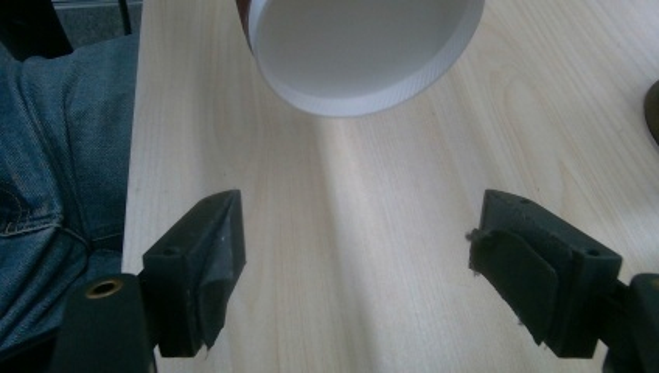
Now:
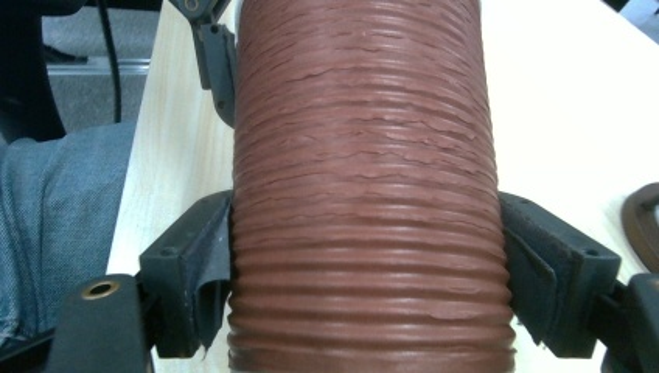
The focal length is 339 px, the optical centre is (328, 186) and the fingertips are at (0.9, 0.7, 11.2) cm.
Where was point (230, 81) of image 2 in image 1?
out of view
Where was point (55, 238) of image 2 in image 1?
[82, 146]
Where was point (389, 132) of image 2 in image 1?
out of view
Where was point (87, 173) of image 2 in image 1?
[102, 84]
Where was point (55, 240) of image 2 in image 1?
[82, 148]
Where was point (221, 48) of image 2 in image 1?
out of view
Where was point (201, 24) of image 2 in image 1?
out of view
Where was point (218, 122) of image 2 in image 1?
[221, 23]
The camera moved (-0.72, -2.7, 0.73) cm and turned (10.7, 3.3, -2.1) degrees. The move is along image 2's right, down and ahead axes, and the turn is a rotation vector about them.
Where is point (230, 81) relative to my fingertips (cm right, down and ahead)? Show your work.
In image 1: out of view, so can't triangulate
Depth ≈ 13.5 cm
Right of the camera = (x − centre x) × depth ÷ focal length = (230 − 328) × 13.5 ÷ 339 = -3.9 cm
Down from the camera = (y − centre y) × depth ÷ focal length = (81 − 186) × 13.5 ÷ 339 = -4.2 cm
From the fingertips = (right, down, depth) − fingertips = (-3.9, -4.2, 13.5) − (0.9, 0.7, 11.2) = (-4.8, -4.9, 2.3) cm
Between the fingers? no
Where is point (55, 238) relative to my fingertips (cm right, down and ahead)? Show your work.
In image 1: (82, 146)
Lens distortion: small
Corrected for the turn = (82, 146) rotated by (-10.7, -3.3, 2.1) degrees = (53, 199)
Shift in y = 199 − 238 = -39 px
Pixels from centre = 199 − 186 = 13 px
Depth = (focal length × move down − pixels from centre × move ahead) ÷ shift = (339 × (-2.7) − 13 × 0.73) ÷ (-39) = (-915.3 − 9.49) ÷ (-39) = -924.79 ÷ (-39) = 23.7 cm
Right of the camera ≈ -19.3 cm
Down from the camera ≈ 3.7 cm
From the fingertips = (right, down, depth) − fingertips = (-19.3, 3.7, 23.7) − (0.9, 0.7, 11.2) = (-20.2, 3.0, 12.5) cm
Between the fingers? no
